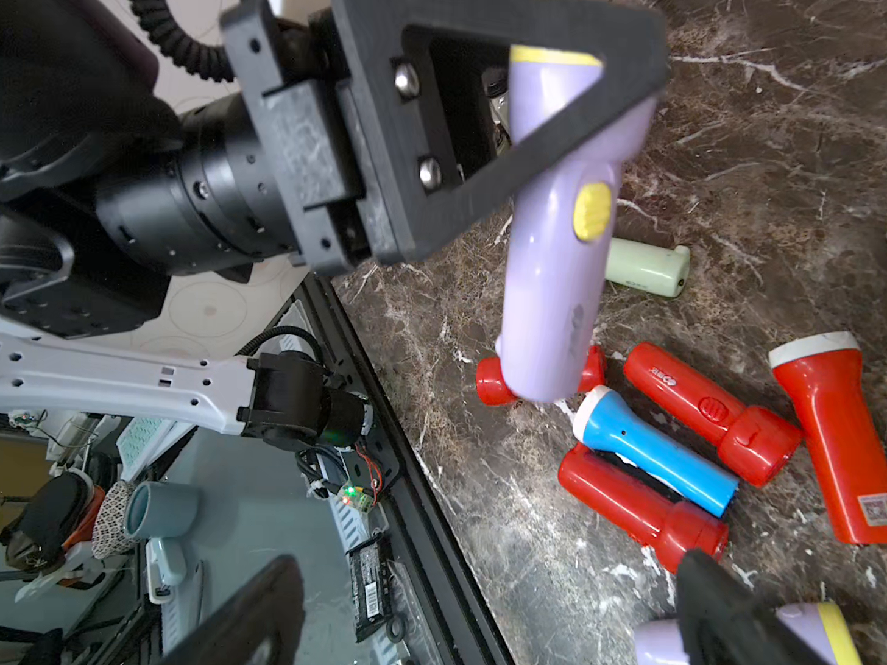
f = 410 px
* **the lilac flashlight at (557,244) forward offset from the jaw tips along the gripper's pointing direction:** 2.9 inches
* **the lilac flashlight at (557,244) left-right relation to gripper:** Right
